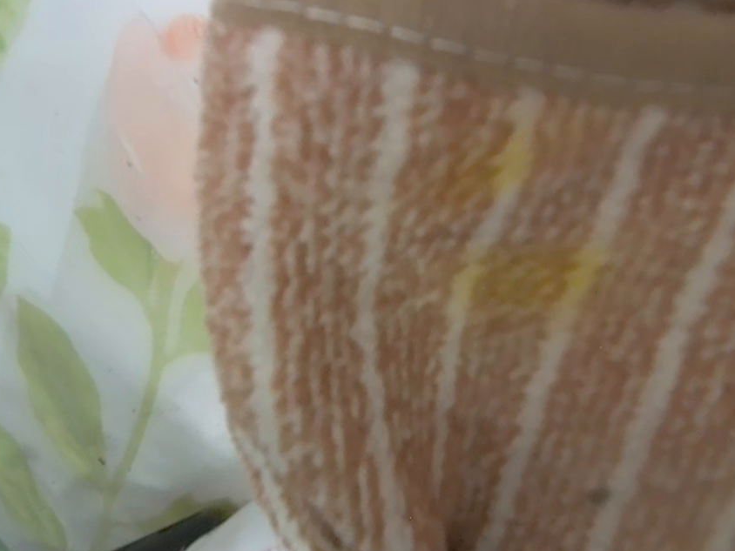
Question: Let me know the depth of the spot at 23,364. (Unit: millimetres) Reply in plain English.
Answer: The spot at 23,364 is at a depth of 165 mm.

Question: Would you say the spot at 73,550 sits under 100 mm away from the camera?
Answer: No.

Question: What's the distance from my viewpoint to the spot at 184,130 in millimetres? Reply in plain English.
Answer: The estimated depth of the spot at 184,130 from the camera is 125 mm.

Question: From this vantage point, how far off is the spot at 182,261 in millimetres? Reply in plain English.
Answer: The range from the camera to the spot at 182,261 is 135 mm.

